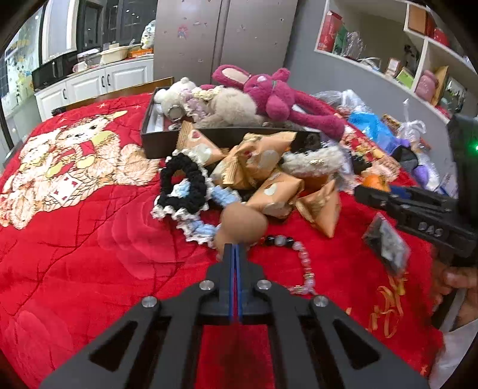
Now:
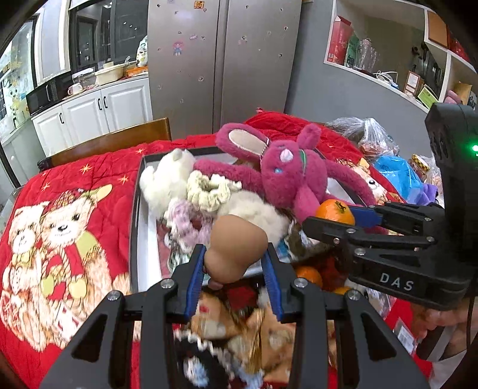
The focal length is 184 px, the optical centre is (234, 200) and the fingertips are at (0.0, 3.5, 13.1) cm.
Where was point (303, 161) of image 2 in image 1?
[274, 83]
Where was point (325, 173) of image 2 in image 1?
[291, 95]
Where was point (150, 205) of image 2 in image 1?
[162, 103]
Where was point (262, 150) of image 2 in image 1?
[245, 80]
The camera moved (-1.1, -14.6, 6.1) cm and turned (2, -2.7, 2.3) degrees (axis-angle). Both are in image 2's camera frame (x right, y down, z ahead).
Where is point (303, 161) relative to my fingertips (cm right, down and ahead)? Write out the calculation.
Match in image 1: (274, 83)
Lens distortion: too large to triangulate
Depth by eye ≈ 20.5 cm
Right of the camera ≈ 8.3 cm
Down from the camera ≈ -4.7 cm
Offset = (right, down, depth) - fingertips = (8.3, -4.7, 20.5) - (0.0, 3.5, 13.1) = (8.3, -8.2, 7.4) cm
Would closing now pinch that exact spot? no
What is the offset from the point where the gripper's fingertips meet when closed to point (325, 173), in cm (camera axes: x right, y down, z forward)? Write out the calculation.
Match in image 1: (291, 95)
Lens distortion: too large to triangulate
Depth by eye ≈ 21.3 cm
Right of the camera ≈ 11.7 cm
Down from the camera ≈ -3.4 cm
Offset = (right, down, depth) - fingertips = (11.7, -3.4, 21.3) - (0.0, 3.5, 13.1) = (11.7, -6.9, 8.2) cm
Would closing now pinch that exact spot? no
